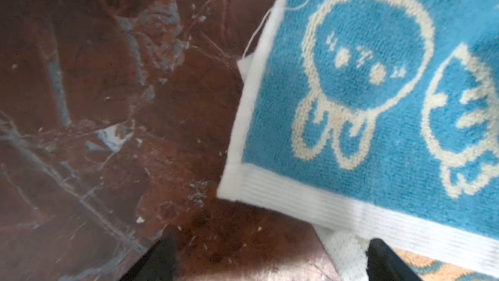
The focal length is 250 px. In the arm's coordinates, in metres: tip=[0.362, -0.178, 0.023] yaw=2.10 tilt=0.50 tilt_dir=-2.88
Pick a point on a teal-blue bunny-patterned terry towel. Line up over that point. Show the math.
Teal-blue bunny-patterned terry towel: pixel (456, 61)
Going straight down, the gripper lands at: (262, 237)
Error right in the picture ≈ 0.071 m
Error up in the picture ≈ 0.068 m
Picture right, in the arm's axes = (cos(yaw), sin(yaw)) = (cos(2.10), sin(2.10)) = (-0.505, 0.863)
Picture up, in the arm's axes = (-sin(yaw), cos(yaw)) = (-0.863, -0.505)
Move = error right * picture right + error up * picture up = 0.071 * (-0.505, 0.863) + 0.068 * (-0.863, -0.505) = (-0.095, 0.027) m
Target = tip + move = (0.362, -0.178) + (-0.095, 0.027) = (0.267, -0.151) m
Length of the move = sqrt((-0.095)^2 + 0.027^2) = 0.099 m
Lined up before the move (within 0.02 m)? 0.099 >= 0.02, so no
